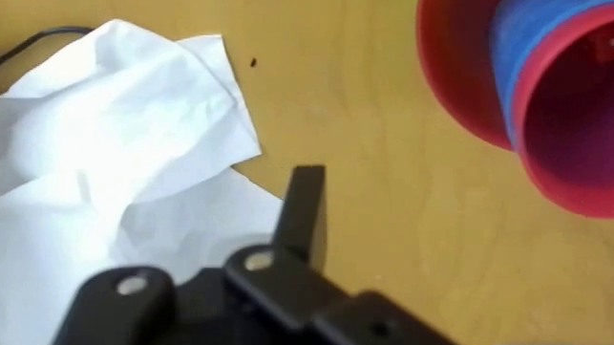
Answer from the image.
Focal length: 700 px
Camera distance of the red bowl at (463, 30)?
Depth: 297 mm.
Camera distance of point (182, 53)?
Depth: 331 mm.
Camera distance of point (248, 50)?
Depth: 335 mm.
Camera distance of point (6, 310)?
Depth: 334 mm.
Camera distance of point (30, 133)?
Depth: 335 mm.
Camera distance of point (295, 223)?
Depth: 131 mm.
